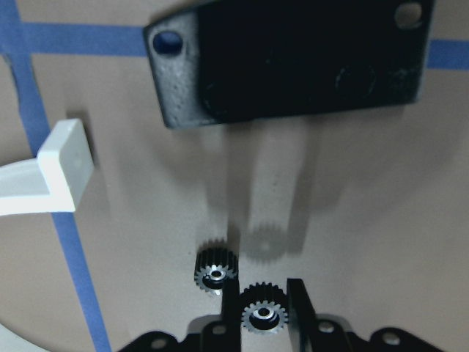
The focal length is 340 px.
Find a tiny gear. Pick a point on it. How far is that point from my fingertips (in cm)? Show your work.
Where the fingertips would meet: at (262, 299), depth ≈ 16.0 cm
Tiny gear: at (264, 315), depth ≈ 15.1 cm
Forward = object depth − fingertip depth = 15.1 − 16.0 = -0.9 cm
Right of the fingertips ≈ 0.0 cm
Down from the fingertips ≈ 0.4 cm
Total distance = √(forward² + right² + down²) = √((-0.9)² + 0.0² + 0.4²) = 1.0 cm
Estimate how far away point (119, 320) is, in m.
0.197
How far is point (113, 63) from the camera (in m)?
0.119
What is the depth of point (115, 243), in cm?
16.4
